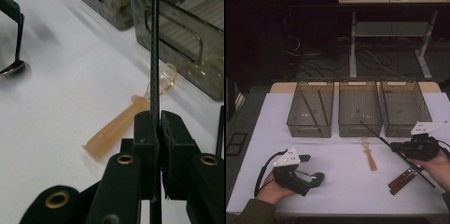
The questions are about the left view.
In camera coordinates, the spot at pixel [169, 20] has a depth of 7.5in.
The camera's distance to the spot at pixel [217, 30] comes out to 5.7in.
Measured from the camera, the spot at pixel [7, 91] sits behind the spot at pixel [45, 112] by 1.5in.
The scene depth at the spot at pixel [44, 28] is 14.1in.
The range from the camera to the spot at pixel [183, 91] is 8.4in.
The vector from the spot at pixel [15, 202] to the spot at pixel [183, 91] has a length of 7.6in.
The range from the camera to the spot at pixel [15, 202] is 7.4in.
